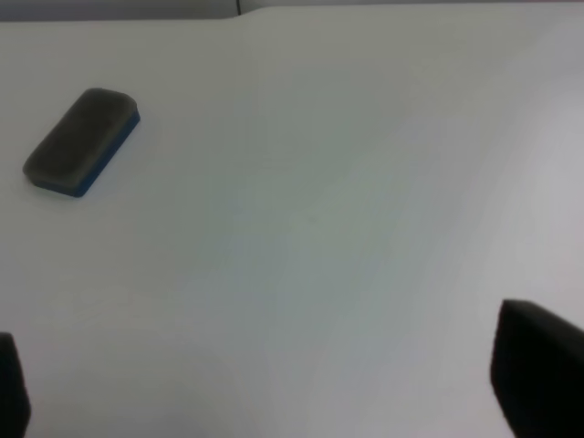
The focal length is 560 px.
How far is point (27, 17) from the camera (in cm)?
62.6
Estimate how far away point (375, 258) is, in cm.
42.7
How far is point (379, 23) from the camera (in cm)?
58.9
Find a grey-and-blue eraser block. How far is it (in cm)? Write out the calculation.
Position in the image: (79, 146)
Edge pixels: (46, 188), (122, 93)
Apparent span = √((122 - 46)² + (188 - 93)²) = 122 px
Actual span ≈ 11.1 cm
Distance = focal length × actual span / apparent span = 560 × 11.1 / 122 = 51.0 cm
